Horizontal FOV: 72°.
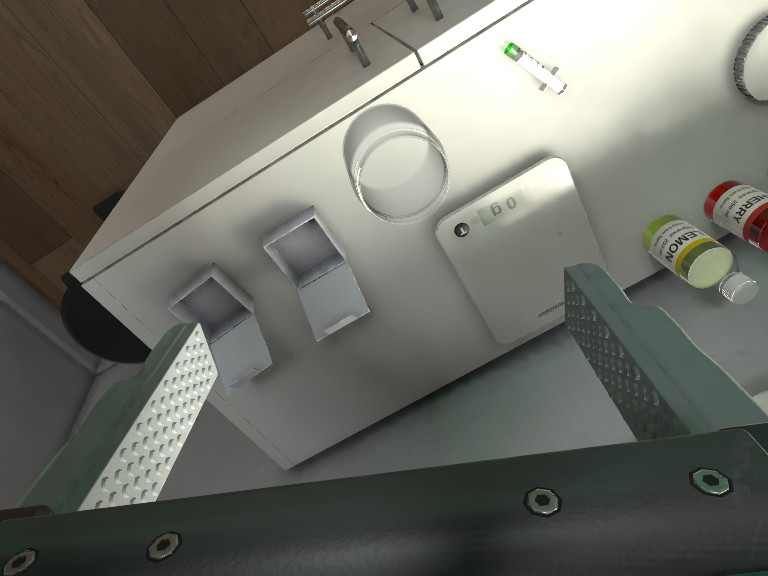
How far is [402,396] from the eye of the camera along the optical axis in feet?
2.527

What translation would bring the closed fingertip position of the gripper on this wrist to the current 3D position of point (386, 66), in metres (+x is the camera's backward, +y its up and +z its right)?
(-0.381, 0.239, 0.003)

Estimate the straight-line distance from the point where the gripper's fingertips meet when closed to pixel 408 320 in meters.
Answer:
0.540

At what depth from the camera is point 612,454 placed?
0.238ft

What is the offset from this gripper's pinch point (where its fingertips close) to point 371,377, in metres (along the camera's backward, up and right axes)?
(-0.578, -0.115, -0.017)

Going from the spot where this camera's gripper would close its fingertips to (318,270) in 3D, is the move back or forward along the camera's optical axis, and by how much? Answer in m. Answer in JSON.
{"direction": "forward", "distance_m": 0.458}

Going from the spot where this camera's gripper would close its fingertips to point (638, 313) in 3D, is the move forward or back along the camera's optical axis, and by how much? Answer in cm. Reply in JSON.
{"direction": "back", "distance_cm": 3.9}

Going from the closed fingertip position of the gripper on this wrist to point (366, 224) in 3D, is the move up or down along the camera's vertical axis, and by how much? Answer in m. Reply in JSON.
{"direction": "up", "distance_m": 0.085}

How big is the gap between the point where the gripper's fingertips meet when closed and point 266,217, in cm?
46.1

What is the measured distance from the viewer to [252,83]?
0.981 m

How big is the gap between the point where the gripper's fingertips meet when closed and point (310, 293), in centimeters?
45.1

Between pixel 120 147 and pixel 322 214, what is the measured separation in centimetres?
92.7

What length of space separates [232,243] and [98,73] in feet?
2.874

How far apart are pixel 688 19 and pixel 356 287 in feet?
1.483

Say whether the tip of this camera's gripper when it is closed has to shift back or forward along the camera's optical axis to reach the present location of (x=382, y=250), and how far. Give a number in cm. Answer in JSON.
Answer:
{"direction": "forward", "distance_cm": 47.8}

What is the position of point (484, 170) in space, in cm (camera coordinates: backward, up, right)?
(-61.0, 13.5, 11.6)

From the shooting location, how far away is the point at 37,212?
133.8cm

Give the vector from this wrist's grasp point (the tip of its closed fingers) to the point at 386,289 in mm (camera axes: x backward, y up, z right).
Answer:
(-507, 9, 4)

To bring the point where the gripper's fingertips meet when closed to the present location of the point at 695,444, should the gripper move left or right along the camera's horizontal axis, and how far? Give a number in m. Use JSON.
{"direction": "right", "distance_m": 0.043}

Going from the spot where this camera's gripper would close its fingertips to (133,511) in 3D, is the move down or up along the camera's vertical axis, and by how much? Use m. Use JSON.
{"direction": "down", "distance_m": 0.022}
